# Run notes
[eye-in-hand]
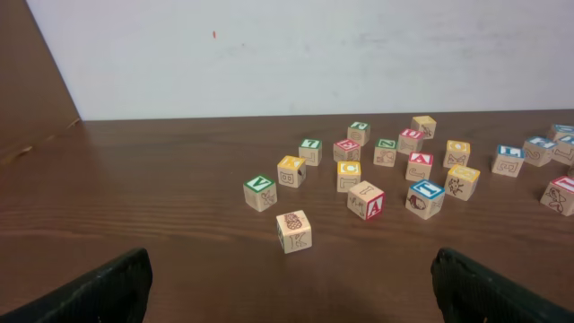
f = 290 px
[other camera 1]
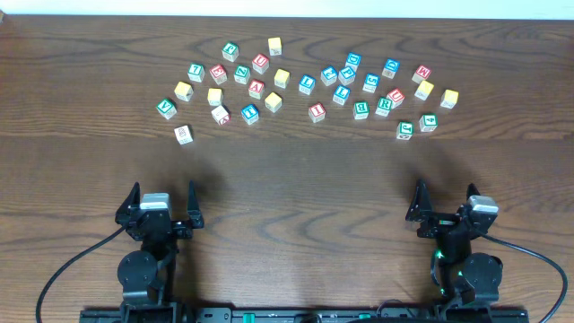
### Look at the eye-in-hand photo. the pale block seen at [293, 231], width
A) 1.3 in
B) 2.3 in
A)

